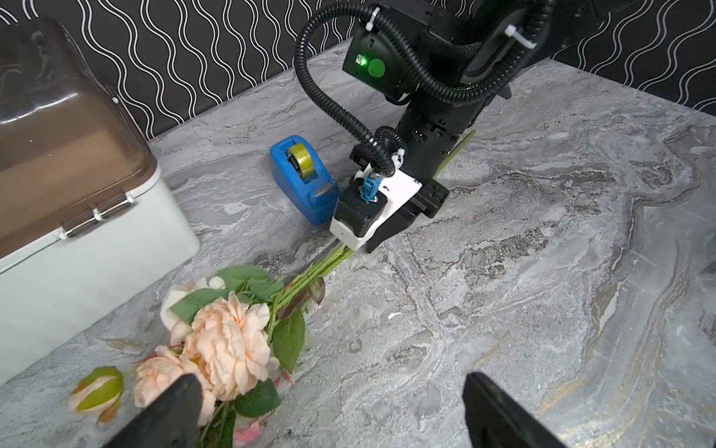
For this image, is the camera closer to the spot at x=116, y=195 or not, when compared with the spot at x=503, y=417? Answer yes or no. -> no
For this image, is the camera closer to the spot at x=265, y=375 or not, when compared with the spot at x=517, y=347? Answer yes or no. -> yes
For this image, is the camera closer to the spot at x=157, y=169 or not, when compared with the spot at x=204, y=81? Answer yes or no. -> yes
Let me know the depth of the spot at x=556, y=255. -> 36.1 cm
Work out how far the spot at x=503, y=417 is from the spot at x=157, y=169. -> 28.6 cm
